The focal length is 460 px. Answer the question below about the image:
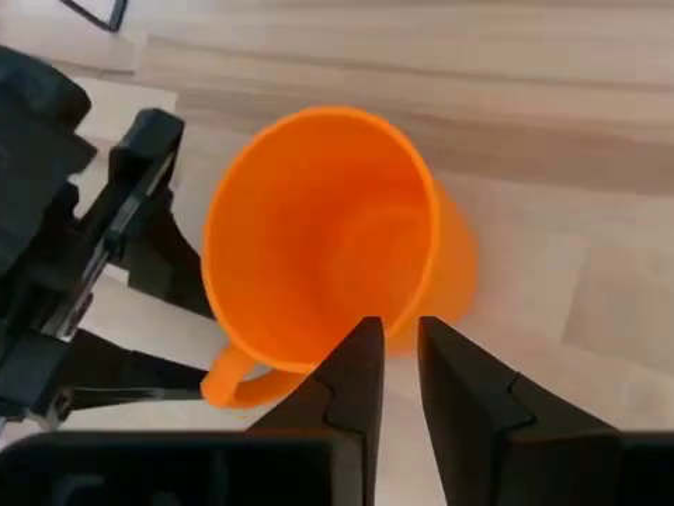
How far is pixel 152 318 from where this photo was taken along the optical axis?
299 mm

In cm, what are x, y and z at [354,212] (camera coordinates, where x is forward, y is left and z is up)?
(22.1, -0.9, 1.9)

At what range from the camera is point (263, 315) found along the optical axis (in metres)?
0.18

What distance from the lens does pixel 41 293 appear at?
17.7 centimetres

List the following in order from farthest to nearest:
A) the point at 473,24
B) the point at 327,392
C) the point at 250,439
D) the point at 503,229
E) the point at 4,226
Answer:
the point at 473,24 > the point at 503,229 > the point at 4,226 > the point at 327,392 > the point at 250,439

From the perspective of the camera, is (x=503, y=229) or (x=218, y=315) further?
(x=503, y=229)

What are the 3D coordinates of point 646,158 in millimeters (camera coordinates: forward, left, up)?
(188, -132, 41)

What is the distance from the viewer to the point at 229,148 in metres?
0.29

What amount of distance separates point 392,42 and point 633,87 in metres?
0.12

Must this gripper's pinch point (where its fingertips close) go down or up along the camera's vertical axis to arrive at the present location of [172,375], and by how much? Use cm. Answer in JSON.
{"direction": "down", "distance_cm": 3.1}

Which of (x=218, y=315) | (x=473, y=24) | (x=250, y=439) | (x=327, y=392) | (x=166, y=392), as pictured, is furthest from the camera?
(x=473, y=24)

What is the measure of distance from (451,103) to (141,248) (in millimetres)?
164

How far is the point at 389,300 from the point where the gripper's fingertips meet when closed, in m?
0.12

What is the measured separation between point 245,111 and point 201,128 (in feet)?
0.12

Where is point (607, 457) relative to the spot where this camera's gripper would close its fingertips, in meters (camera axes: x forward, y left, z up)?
(-0.070, -0.007, 0.001)

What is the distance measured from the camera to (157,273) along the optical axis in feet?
0.71

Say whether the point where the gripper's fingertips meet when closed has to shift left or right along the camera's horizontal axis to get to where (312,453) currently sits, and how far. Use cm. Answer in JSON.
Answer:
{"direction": "left", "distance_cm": 1.9}

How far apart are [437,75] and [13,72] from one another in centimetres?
18.2

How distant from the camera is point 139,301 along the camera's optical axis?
0.31 meters

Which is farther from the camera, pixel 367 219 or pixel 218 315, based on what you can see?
pixel 367 219

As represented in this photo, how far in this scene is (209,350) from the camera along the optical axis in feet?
0.90

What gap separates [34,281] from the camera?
0.17 meters

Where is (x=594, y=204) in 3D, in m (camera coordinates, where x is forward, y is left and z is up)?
(0.194, -0.113, 0.021)

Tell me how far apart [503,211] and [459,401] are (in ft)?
0.51

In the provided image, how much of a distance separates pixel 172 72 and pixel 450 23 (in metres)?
0.20

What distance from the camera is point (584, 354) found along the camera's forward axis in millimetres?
186

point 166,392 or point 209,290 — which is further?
point 166,392
